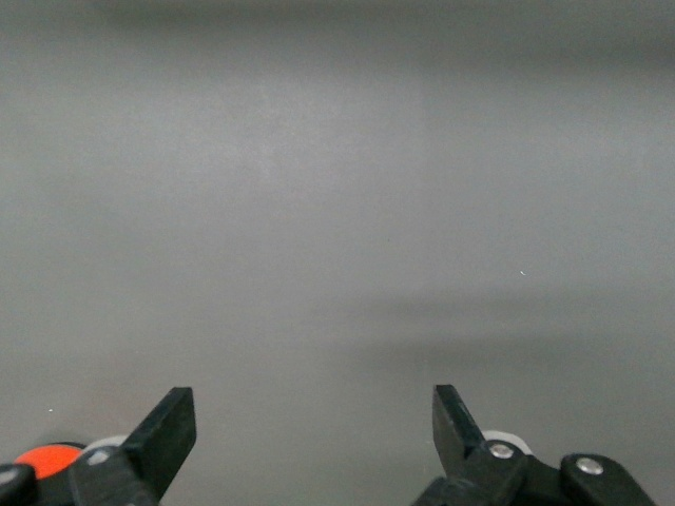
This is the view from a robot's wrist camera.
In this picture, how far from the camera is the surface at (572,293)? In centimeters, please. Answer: 56.6 cm from the camera.
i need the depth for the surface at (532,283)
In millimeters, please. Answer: That's 566 mm.
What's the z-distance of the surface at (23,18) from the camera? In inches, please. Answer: 21.2 in or so.
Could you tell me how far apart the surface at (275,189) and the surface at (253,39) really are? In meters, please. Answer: My estimate is 0.197 m.
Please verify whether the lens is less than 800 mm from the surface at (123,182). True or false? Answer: true
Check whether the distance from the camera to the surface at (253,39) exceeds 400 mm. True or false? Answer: true
